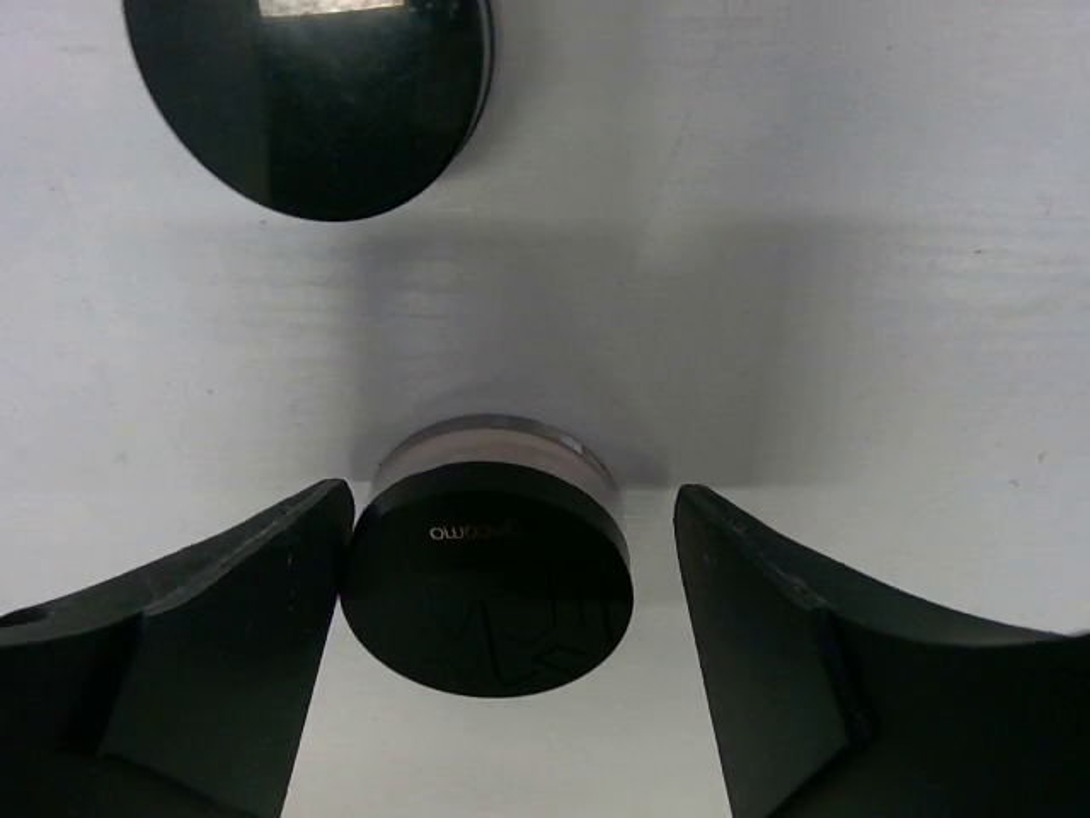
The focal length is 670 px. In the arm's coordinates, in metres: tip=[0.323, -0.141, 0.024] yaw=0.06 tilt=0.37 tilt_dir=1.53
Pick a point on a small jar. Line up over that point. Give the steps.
Small jar: pixel (491, 575)
Where the gripper would land: (514, 495)
Error right in the picture ≈ -0.004 m
Error up in the picture ≈ -0.006 m
Picture right, in the arm's axes = (cos(yaw), sin(yaw)) = (cos(0.06), sin(0.06)) = (0.998, 0.060)
Picture up, in the arm's axes = (-sin(yaw), cos(yaw)) = (-0.060, 0.998)
Move = error right · picture right + error up · picture up = -0.004 · (0.998, 0.060) + (-0.006) · (-0.060, 0.998) = (-0.004, -0.006) m
Goal = tip + move = (0.323, -0.141) + (-0.004, -0.006) = (0.319, -0.147) m
Length of the move = √((-0.004)² + (-0.006)²) = 0.007 m
Already lined up (within 0.02 m)? 0.007 < 0.02, so yes
